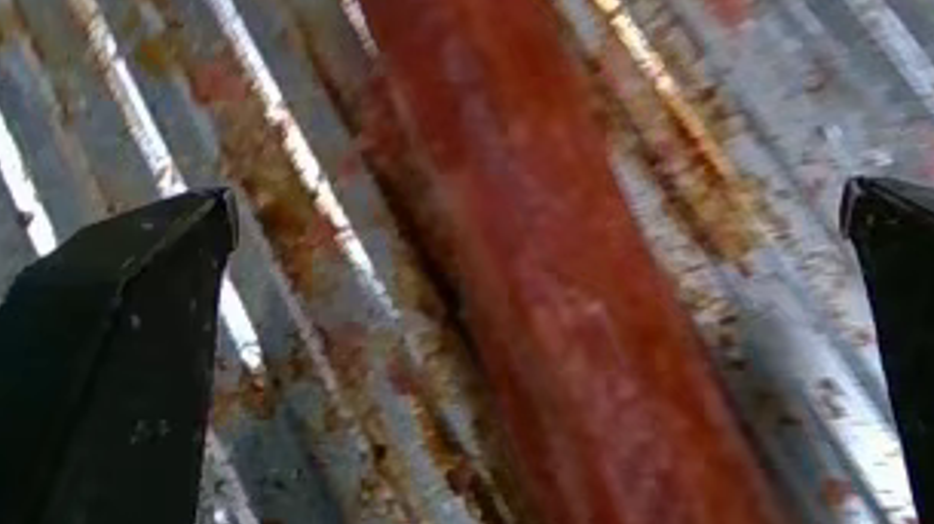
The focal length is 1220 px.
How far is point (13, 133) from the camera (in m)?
0.112
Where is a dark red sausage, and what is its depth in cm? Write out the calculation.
Pixel: (586, 369)
Opposite edges: (498, 437), (702, 340)
Size in pixels = √((702 - 498)² + (437 - 340)²) = 226 px
True size ≈ 2.0 cm
Depth = focal length · true size / size in pixels = 1220 · 2.0 / 226 = 10.8 cm
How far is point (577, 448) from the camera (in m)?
0.098
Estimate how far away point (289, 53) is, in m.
0.119
